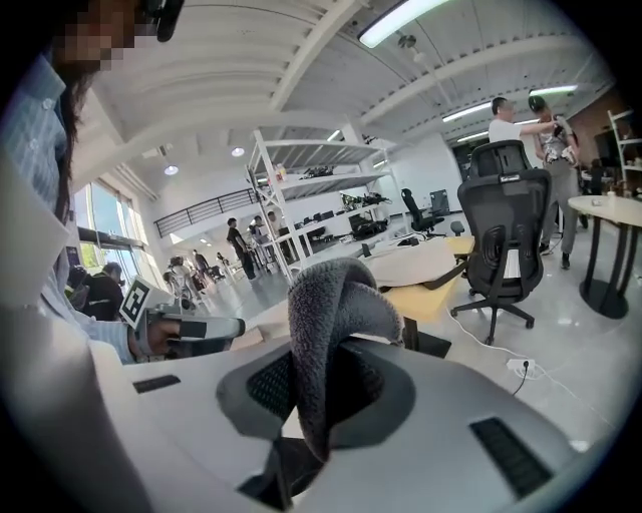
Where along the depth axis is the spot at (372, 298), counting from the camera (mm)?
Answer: That's 92 mm.
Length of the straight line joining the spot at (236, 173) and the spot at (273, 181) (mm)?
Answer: Close to 6635 mm.
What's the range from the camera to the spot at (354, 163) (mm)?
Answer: I'd estimate 2493 mm.
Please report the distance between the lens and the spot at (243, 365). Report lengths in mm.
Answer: The depth is 58 mm.
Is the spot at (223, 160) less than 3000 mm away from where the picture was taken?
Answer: No.
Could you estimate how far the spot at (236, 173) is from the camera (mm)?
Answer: It's about 5820 mm away.
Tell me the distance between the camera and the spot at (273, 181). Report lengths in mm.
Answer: 1159 mm or so.
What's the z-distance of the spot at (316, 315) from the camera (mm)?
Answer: Somewhere near 75 mm.
